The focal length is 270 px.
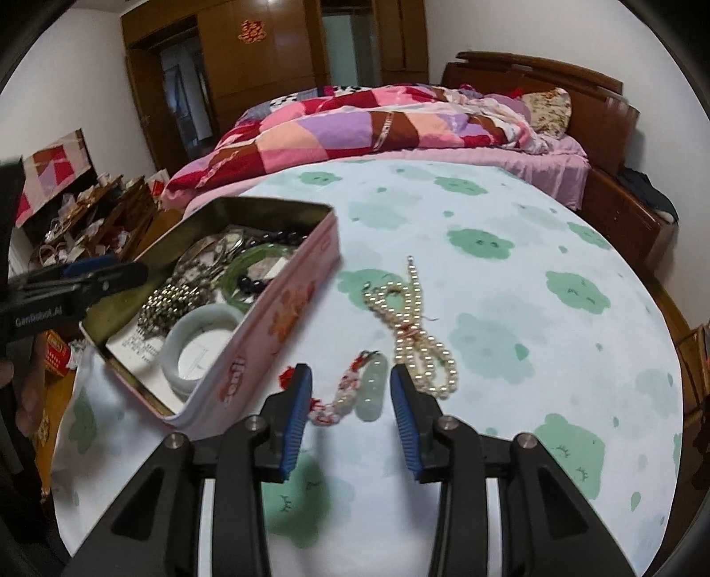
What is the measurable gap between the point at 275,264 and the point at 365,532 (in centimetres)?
21.7

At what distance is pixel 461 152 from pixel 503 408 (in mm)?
1019

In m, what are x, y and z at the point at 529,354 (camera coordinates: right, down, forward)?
(0.124, 0.035, 0.152)

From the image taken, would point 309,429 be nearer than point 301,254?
Yes

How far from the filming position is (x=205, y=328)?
0.622 ft

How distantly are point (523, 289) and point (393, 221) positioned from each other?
0.477 ft

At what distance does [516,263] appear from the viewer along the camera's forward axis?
210 millimetres

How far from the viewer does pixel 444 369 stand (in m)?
0.156

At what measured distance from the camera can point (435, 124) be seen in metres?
0.861

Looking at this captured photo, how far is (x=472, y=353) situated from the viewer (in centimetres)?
16.2

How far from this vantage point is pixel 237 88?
7.109 ft

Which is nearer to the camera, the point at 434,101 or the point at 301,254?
the point at 301,254

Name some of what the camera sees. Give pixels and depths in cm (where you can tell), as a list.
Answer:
- red-white cord (345,393)
- pearl necklace (417,333)
- cluttered low shelf (89,213)
- open pink tin (284,306): 17.3 cm

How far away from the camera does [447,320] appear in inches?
7.16

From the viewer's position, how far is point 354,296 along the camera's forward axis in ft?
0.679

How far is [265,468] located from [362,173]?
0.371 meters

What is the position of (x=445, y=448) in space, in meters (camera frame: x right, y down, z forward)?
(0.028, 0.041, 0.065)

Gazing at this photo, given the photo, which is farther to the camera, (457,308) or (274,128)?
(274,128)
